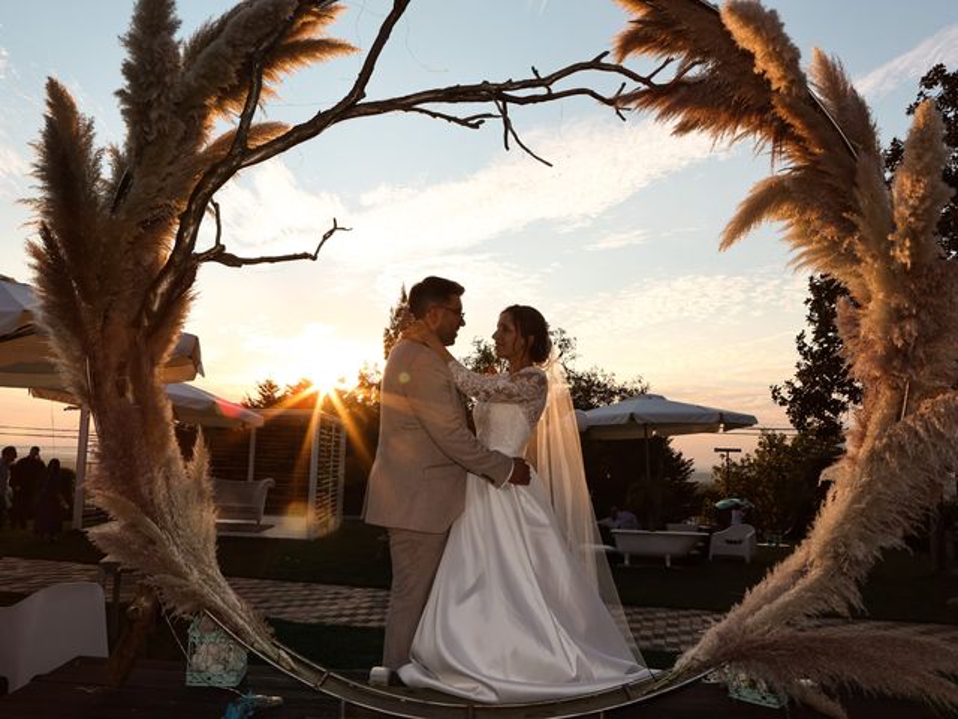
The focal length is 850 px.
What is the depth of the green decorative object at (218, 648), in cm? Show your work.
Edge pixels: (204, 615), (204, 687)
Physical size ≈ 32.7 cm
Size in the image = 687 − 615 = 72 px
Distance from the camera = focal length × physical size / size in the image = 850 × 32.7 / 72 = 386.0 cm
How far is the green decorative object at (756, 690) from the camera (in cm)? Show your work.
Edge pixels: (726, 683), (787, 700)
Physical size ≈ 28.3 cm
Size in the image = √((787 − 726)² + (700 − 683)²) = 63 px
Distance from the camera = focal length × physical size / size in the image = 850 × 28.3 / 63 = 381.8 cm
